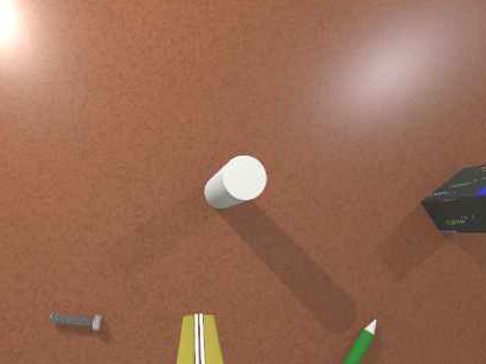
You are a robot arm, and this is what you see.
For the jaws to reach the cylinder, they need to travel 3.1 centimetres to the right, 3.1 centimetres up and 12.8 centimetres forward.
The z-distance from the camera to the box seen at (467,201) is 31.6 centimetres.
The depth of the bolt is 29.8 centimetres.
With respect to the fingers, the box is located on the right.
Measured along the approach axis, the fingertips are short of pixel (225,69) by 26.1 centimetres.
